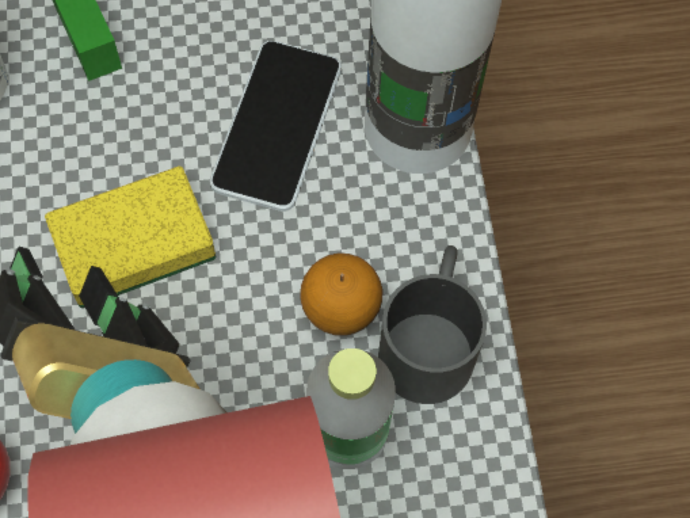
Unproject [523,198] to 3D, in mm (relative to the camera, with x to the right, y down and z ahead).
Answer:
(245, -82, 1715)

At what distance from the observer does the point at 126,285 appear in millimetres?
952

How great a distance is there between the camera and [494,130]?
1755 millimetres

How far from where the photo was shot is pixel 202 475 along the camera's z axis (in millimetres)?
482

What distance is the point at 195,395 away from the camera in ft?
1.848

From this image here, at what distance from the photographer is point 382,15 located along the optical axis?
83.8cm

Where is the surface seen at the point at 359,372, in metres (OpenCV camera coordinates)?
(0.009, 0.071, 0.794)

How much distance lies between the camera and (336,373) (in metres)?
0.793

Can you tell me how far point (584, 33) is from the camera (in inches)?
71.66

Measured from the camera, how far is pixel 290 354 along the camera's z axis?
37.28 inches

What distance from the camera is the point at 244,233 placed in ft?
3.231

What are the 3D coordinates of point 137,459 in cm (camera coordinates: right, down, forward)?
(-8.0, 7.8, 49.0)
